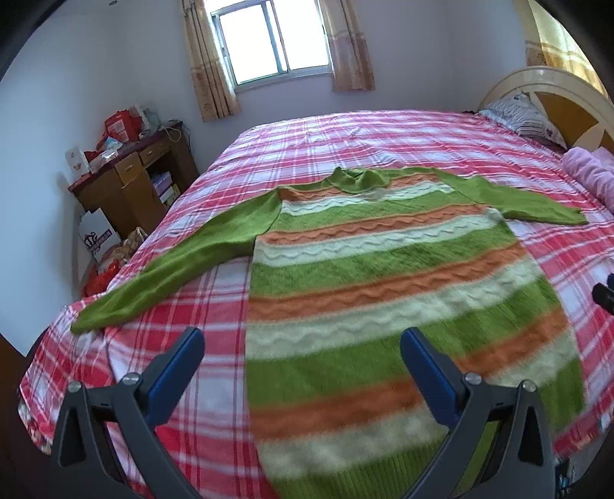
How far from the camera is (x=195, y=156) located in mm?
2049

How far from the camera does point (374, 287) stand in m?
0.243

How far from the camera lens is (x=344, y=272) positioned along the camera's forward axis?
0.268m

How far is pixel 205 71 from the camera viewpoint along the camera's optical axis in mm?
1410

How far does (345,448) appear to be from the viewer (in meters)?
0.143

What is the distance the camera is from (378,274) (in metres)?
0.254

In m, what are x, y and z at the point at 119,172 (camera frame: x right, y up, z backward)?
(-1.153, 0.567, -1.088)

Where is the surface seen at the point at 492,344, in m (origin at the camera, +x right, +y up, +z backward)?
(0.190, -0.082, -0.161)

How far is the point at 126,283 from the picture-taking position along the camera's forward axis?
12.62 inches

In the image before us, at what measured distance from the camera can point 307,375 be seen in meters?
0.193

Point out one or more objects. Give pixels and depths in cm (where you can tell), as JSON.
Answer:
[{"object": "bedspread", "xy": [345, 134], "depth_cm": 73.1}, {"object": "sweater", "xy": [384, 276], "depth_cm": 25.1}, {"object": "wide bed", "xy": [384, 127], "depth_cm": 77.4}, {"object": "pink rolled blanket", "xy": [593, 173]}, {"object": "striped pillow", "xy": [526, 111]}]

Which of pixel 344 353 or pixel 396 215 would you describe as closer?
pixel 344 353

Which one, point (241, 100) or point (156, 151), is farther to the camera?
point (241, 100)

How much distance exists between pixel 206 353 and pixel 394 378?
193 millimetres

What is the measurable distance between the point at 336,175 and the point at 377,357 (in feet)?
1.188

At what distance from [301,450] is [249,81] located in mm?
2341

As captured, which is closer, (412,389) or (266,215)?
(412,389)

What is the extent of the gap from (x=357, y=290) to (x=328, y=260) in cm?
5.9
